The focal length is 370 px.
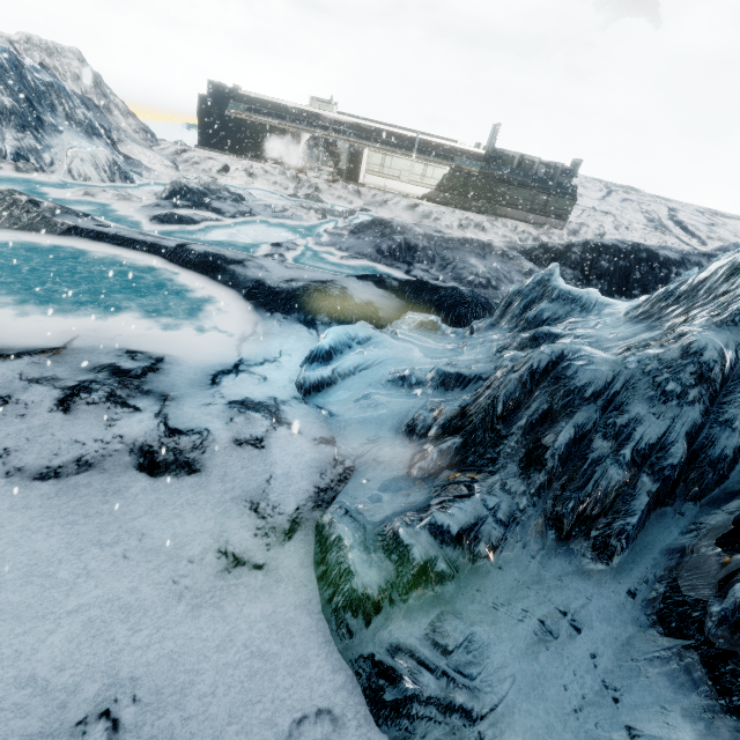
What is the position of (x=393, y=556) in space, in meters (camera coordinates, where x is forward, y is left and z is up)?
(4.32, -0.28, -2.18)

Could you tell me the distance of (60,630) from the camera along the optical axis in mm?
3914

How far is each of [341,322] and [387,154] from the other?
25822 mm

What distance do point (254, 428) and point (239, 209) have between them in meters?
16.9

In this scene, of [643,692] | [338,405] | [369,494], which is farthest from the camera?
[338,405]

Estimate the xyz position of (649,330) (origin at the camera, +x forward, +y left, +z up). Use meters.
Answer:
(5.99, -4.52, 0.65)

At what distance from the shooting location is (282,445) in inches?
253

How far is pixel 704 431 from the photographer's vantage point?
3840 mm

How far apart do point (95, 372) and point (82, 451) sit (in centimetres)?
218

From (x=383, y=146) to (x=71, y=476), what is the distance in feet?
109

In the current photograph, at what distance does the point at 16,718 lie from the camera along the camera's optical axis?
3.32m

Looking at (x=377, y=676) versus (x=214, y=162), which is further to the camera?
(x=214, y=162)

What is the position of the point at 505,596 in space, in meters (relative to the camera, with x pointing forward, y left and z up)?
(3.90, -1.43, -2.38)

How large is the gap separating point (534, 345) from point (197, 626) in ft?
22.2

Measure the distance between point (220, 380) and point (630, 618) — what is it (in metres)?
7.37

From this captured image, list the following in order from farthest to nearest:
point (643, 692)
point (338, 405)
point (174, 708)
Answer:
point (338, 405) → point (174, 708) → point (643, 692)

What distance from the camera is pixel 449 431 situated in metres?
5.76

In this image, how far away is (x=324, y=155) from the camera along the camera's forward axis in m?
38.5

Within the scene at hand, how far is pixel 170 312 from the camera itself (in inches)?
412

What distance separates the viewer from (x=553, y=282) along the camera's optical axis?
26.8ft

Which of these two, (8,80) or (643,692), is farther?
(8,80)

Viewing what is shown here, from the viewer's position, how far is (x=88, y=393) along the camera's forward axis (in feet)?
21.2
